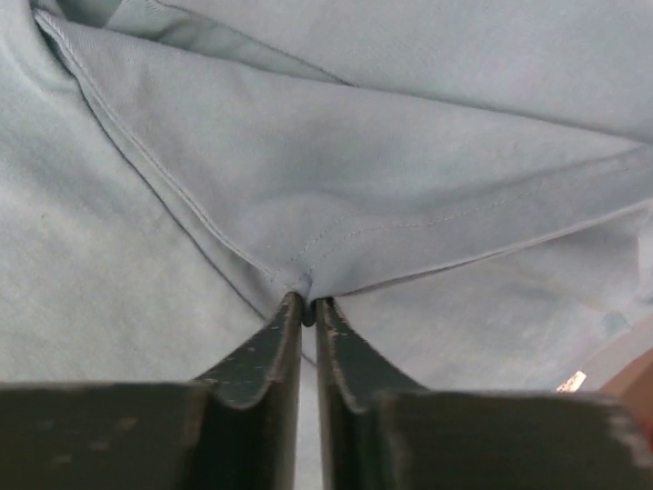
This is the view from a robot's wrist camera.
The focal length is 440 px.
Depth check: is the spot at (x=238, y=267) in front of the spot at (x=494, y=309) from the camera's point of view?
Answer: Yes
delta depth the spot at (x=310, y=462) vs the spot at (x=424, y=13) in cm? A rough figure will do. Tell me briefly.
Answer: 4 centimetres more distance.
Camera distance of the spot at (x=621, y=159) in cm? A rough figure will do. Tell me briefly.
Answer: Around 17 centimetres.
For this image, determine the depth of the spot at (x=84, y=85). Measure in cm. A rough figure will do. Tell me briefly.
Answer: Roughly 12 centimetres from the viewpoint.
At what distance from the camera does the spot at (x=501, y=289) appear in cm? A rough figure will do. Tell me briefly.
Answer: Roughly 18 centimetres.
